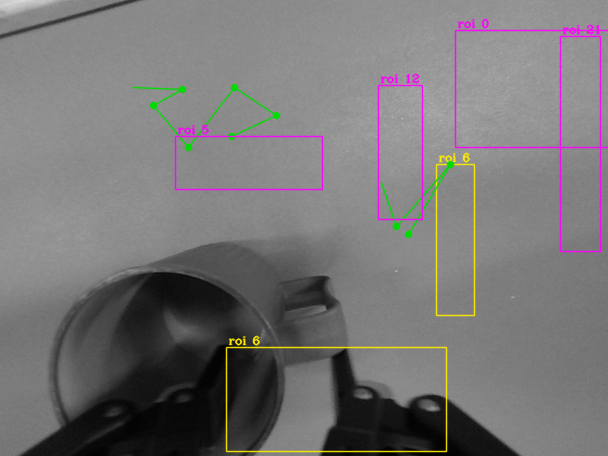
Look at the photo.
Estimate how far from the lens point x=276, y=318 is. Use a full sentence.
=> Point x=276, y=318 lies at roughly 5.7 in from the camera.
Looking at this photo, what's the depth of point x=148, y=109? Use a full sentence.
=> The camera sees point x=148, y=109 at a depth of 8.1 in.
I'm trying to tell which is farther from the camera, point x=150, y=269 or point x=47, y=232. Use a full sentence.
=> Checking point x=150, y=269 against point x=47, y=232, the farther from the camera turns out to be point x=47, y=232.
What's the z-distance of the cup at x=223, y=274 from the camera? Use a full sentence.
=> Looking through the camera, the cup at x=223, y=274 is about 5.2 in away.
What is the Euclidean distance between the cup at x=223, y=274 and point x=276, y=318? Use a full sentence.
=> The cup at x=223, y=274 and point x=276, y=318 sit about 1.2 in from each other.
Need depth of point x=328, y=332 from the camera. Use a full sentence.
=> Point x=328, y=332 has a depth from the camera of 5.4 in.
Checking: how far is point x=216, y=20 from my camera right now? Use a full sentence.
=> Along the camera's viewing axis, point x=216, y=20 is 8.0 in out.
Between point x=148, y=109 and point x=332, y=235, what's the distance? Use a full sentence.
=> Measured in 3D, the distance from point x=148, y=109 to point x=332, y=235 is 5.0 in.
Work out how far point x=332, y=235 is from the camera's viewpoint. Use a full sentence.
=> In this image, the depth of point x=332, y=235 is roughly 8.4 in.
